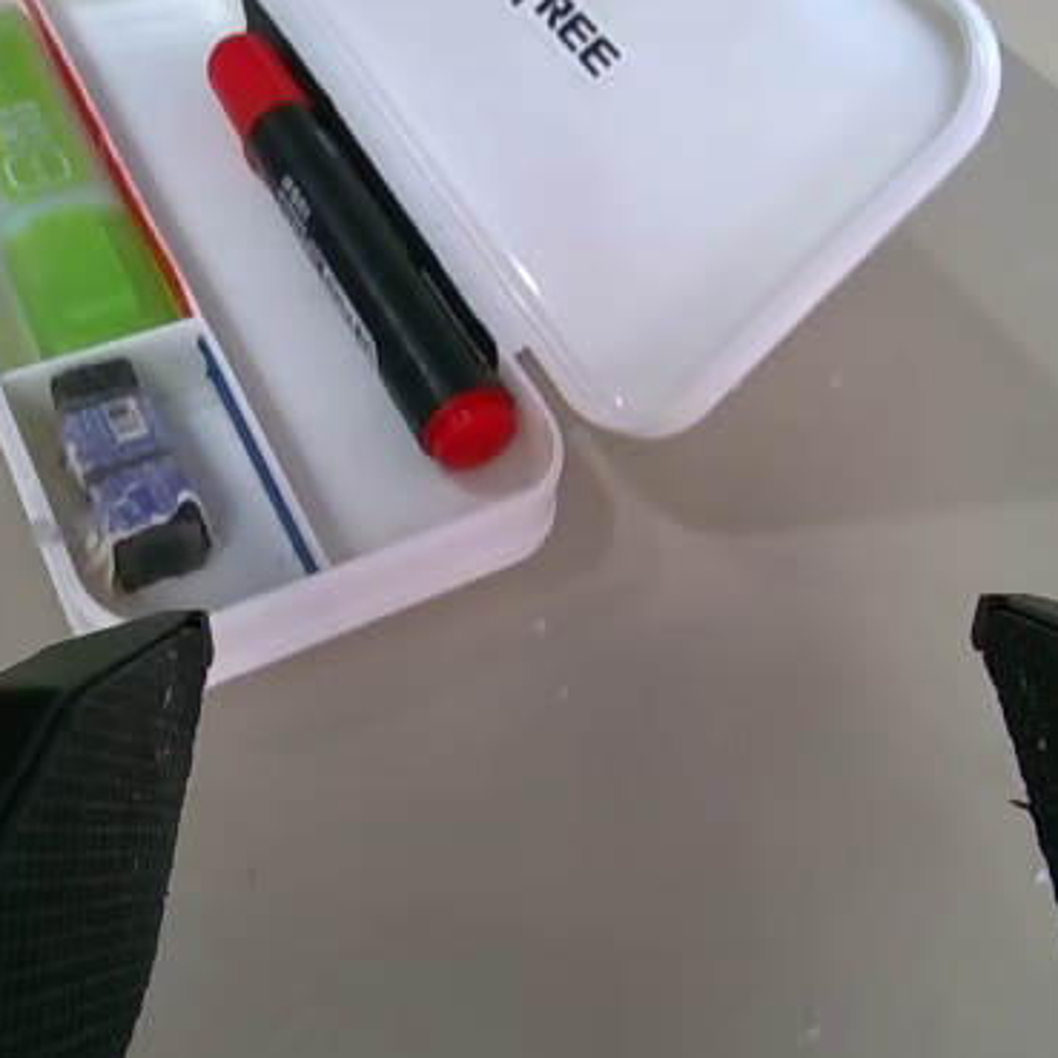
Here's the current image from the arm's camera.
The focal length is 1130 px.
Query: How wide must the gripper open to fit around the red cap at (x=474, y=425)? Report lengths in millimeters. No need to be exact.
Result: 17 millimetres
Query: I'd like the distance from the camera to the green highlighter at (x=84, y=276).
a: 396 millimetres
b: 213 millimetres
Result: b
Query: what is distance of the red cap at (x=474, y=425) to the camera
a: 203 millimetres
b: 26 millimetres
c: 51 millimetres
d: 102 millimetres
Result: a
